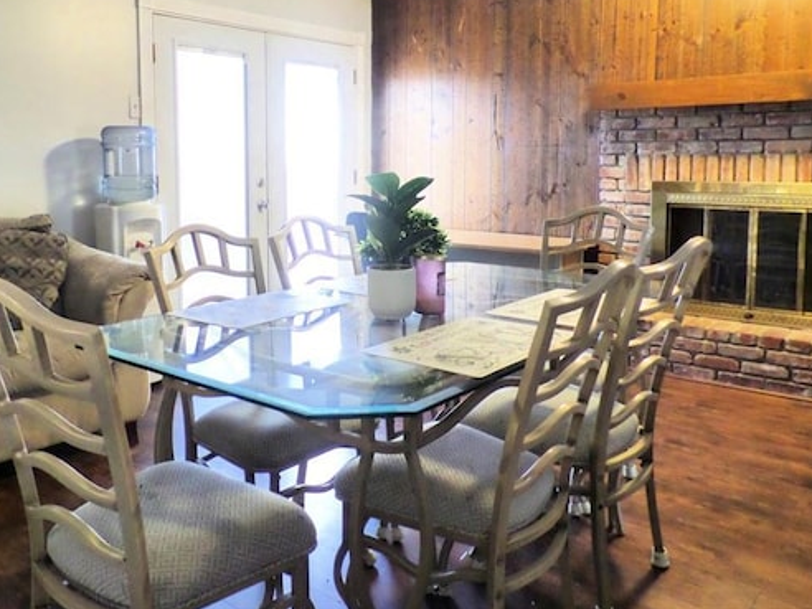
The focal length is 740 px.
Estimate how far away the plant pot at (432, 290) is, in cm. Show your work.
Endpoints: (430, 258), (430, 315)
Real size ≈ 16.2 cm
Apparent size = 315 - 258 = 57 px
Distance from the camera = focal length · real size / apparent size = 740 · 16.2 / 57 = 210.3 cm
